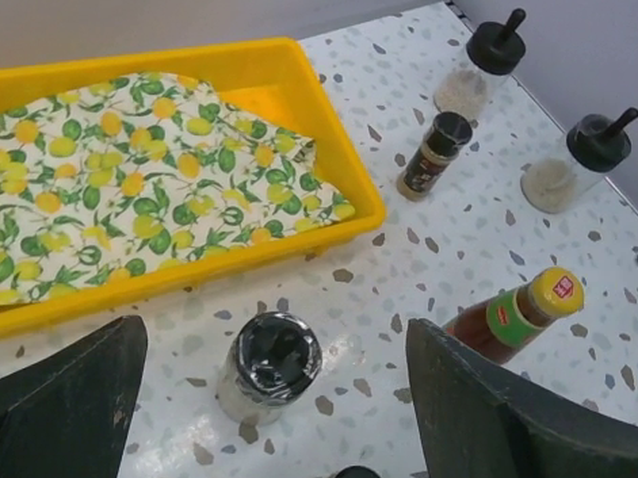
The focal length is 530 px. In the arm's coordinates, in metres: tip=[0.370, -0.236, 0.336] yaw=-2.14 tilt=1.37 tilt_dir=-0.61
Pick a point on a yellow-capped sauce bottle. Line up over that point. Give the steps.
Yellow-capped sauce bottle: at (504, 322)
Going straight down, the gripper lands at: (208, 471)
Error right in the picture ≈ 0.195 m
Error up in the picture ≈ 0.088 m
Picture right, in the arm's axes = (cos(yaw), sin(yaw)) = (cos(-2.14), sin(-2.14)) = (-0.539, -0.842)
Picture up, in the arm's axes = (-sin(yaw), cos(yaw)) = (0.842, -0.539)
Move = error right × picture right + error up × picture up = 0.195 × (-0.539, -0.842) + 0.088 × (0.842, -0.539) = (-0.031, -0.212) m
Target = tip + move = (0.370, -0.236) + (-0.031, -0.212) = (0.339, -0.448) m
Distance to move = √((-0.031)² + (-0.212)²) = 0.214 m
Lined up before moving (within 0.02 m)? 0.214 ≥ 0.02, so no
